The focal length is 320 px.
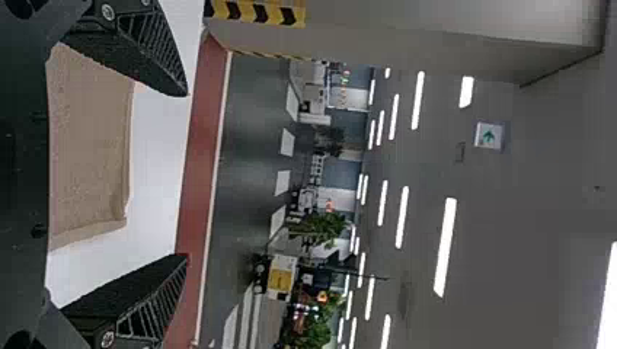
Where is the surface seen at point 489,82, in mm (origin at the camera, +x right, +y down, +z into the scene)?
(1933, -998, 3437)

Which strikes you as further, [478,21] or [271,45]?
[271,45]

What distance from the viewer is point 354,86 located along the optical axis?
13.220m

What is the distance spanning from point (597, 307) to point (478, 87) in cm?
264.5

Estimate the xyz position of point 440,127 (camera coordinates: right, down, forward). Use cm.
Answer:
(198.5, -71.8, 492.6)

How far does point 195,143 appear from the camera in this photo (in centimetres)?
258.8

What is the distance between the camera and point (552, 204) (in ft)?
7.396

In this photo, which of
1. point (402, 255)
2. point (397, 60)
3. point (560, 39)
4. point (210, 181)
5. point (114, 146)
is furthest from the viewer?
point (402, 255)

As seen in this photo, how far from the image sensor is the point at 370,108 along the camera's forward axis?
13368mm

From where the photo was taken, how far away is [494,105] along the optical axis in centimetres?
326.9

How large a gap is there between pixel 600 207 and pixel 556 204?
35.3cm

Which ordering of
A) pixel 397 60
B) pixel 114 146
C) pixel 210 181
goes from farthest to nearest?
pixel 210 181 > pixel 397 60 > pixel 114 146

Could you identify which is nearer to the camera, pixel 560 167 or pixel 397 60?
pixel 560 167

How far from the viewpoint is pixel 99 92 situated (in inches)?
15.20

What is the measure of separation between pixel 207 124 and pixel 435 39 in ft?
6.342

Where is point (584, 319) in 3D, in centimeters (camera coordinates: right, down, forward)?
(162.6, 87.7, 188.3)

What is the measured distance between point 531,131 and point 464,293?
183.4 cm

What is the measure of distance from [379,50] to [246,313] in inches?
181.20

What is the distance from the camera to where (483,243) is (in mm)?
3146

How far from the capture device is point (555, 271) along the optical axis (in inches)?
84.52

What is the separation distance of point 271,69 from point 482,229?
3707mm

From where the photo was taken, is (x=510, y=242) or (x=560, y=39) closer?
(x=560, y=39)

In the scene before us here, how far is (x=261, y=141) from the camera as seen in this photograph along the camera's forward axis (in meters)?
4.910
